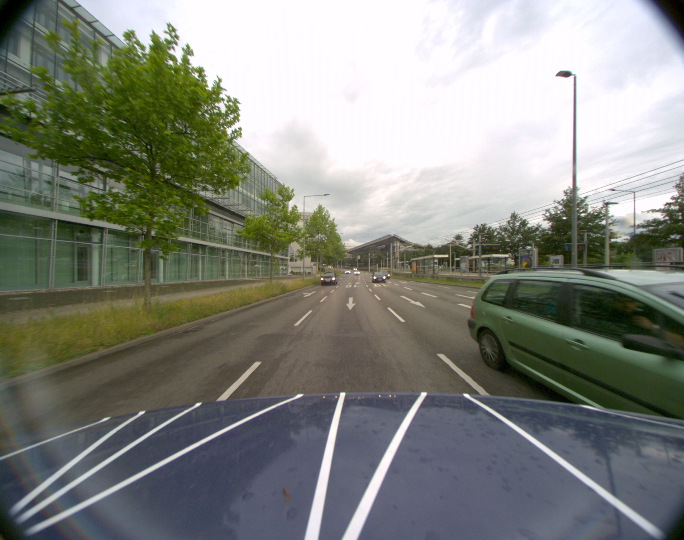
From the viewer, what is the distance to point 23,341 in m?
4.96

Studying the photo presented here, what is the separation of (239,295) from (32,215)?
10812 millimetres

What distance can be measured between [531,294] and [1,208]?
20.4 meters

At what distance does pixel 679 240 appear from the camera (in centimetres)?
2635

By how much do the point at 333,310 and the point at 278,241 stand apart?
39.7ft

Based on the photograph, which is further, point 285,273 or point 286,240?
point 285,273

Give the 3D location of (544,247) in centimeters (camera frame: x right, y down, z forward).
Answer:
(3275, -407, 3908)

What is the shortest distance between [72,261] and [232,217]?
55.8 ft

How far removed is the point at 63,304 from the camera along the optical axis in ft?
35.2

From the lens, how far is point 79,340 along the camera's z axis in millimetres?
4930

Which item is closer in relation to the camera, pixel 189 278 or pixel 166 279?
pixel 166 279

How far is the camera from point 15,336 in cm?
499

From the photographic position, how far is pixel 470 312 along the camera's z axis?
4.24 meters

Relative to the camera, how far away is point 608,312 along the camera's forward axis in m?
3.28

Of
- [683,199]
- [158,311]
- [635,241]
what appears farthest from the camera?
[635,241]

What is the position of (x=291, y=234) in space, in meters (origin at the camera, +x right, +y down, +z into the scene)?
(-4.61, -3.37, 21.26)

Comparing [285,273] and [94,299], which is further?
[285,273]

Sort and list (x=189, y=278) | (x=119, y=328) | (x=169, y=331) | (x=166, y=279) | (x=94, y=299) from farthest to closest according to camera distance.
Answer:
(x=189, y=278), (x=166, y=279), (x=94, y=299), (x=169, y=331), (x=119, y=328)

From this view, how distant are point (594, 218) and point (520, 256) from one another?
3164 centimetres

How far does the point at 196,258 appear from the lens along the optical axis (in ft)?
86.8

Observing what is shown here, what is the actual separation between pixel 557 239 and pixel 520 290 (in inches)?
1747

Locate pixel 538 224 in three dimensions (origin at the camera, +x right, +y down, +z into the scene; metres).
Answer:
(37.76, -9.38, 46.45)

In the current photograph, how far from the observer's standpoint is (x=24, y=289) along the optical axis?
42.3 ft
